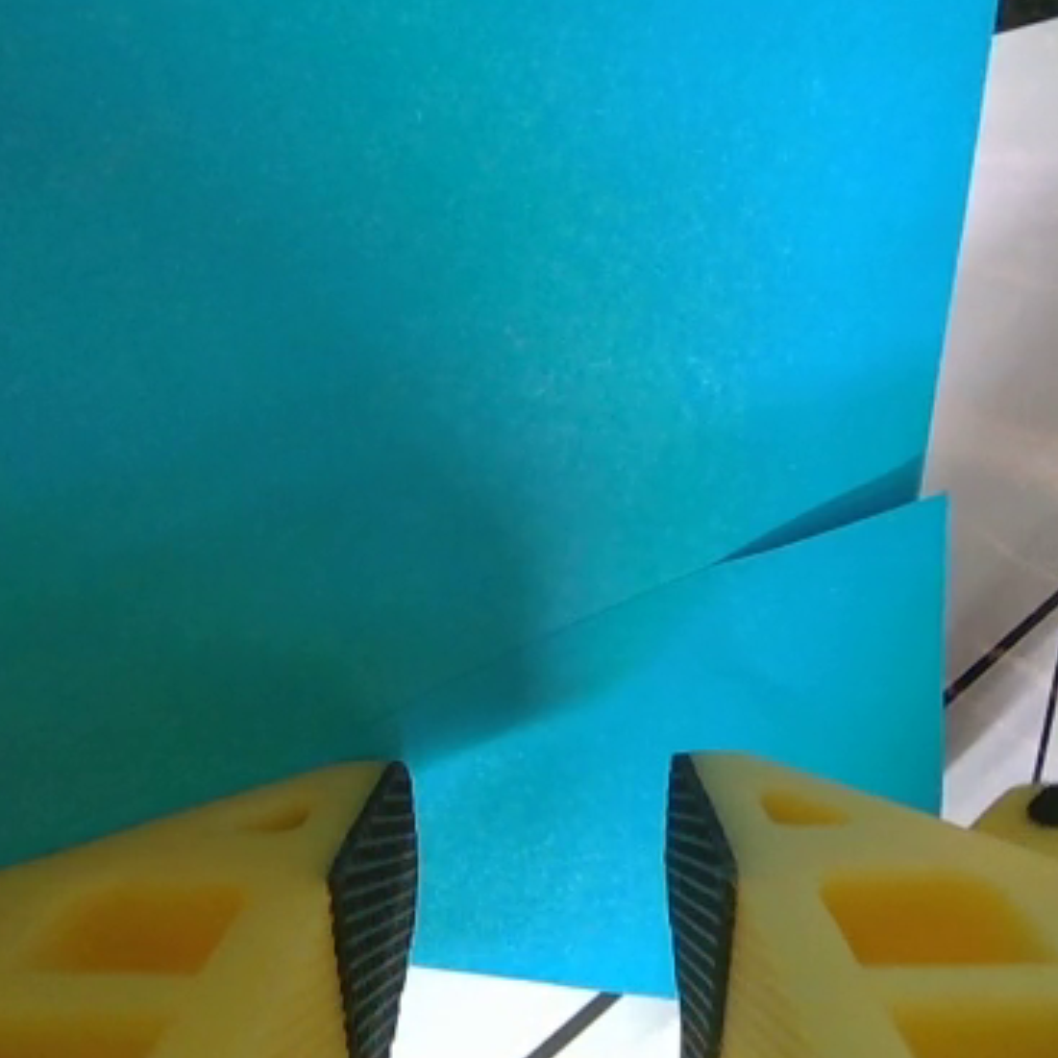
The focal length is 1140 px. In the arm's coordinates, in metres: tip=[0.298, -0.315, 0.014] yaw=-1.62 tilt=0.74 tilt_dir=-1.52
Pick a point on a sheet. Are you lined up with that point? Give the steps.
Sheet: pixel (405, 209)
Where the gripper would land, going straight down: (482, 765)
Offset right in the image ~ -0.005 m
Offset up in the image ~ 0.050 m
Image right, in the arm's axes = (cos(yaw), sin(yaw)) = (cos(-1.62), sin(-1.62)) = (-0.049, -0.999)
Image up, in the arm's axes = (-sin(yaw), cos(yaw)) = (0.999, -0.049)
Move = offset right * image right + offset up * image up = -0.005 * (-0.049, -0.999) + 0.050 * (0.999, -0.049) = (0.050, 0.003) m
Target = tip + move = (0.298, -0.315) + (0.050, 0.003) = (0.348, -0.312) m
Distance to move = sqrt(0.050**2 + 0.003**2) = 0.050 m
Lined up (within 0.02 m)? 0.050 >= 0.02, so no
